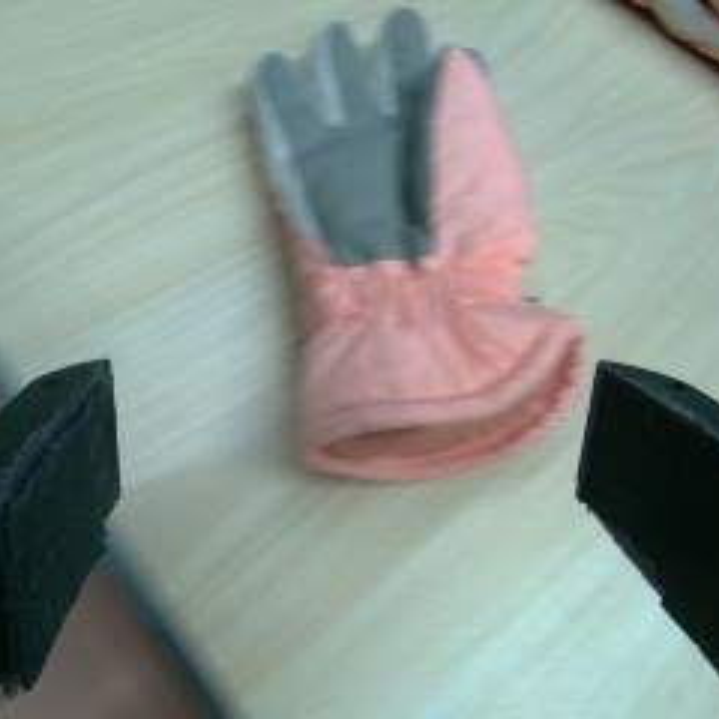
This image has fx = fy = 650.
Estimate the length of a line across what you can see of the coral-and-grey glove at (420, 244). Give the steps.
Real size ≈ 8.4 cm
Opposite edges: (298, 261), (530, 229)
Apparent size = √((530 − 298)² + (261 − 229)²) = 234 px
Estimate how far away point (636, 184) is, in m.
0.323
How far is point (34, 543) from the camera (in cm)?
7.0
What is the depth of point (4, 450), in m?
0.070
